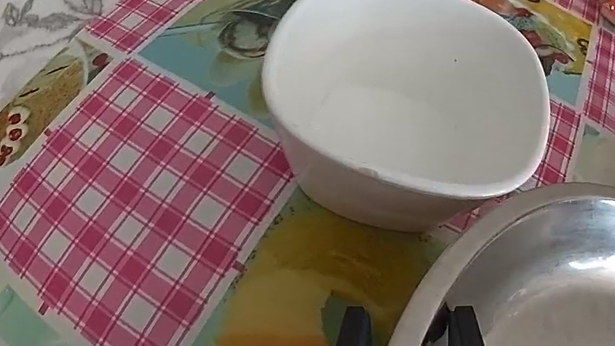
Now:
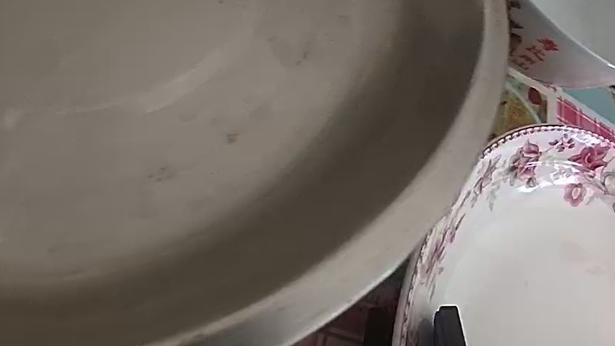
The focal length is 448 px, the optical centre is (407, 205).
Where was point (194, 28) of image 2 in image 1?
out of view
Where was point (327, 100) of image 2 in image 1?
out of view
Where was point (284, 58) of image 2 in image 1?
out of view
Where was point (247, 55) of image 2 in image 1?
out of view
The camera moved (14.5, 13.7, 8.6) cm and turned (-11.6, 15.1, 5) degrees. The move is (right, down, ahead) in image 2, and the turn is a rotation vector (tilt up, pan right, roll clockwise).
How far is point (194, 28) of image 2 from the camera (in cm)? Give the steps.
Same point in image 1: out of view, so can't triangulate
Depth by eye ≈ 10.5 cm
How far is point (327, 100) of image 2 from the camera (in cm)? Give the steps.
Same point in image 1: out of view, so can't triangulate
Depth by eye ≈ 11.6 cm
